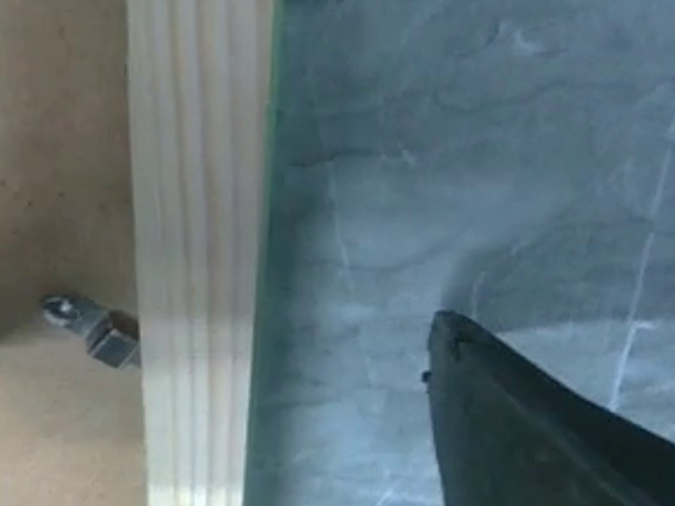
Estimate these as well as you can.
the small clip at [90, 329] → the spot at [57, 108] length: 3.7 cm
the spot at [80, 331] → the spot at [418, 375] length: 5.4 cm
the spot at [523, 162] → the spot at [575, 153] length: 0.7 cm
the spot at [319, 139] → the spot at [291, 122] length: 0.4 cm
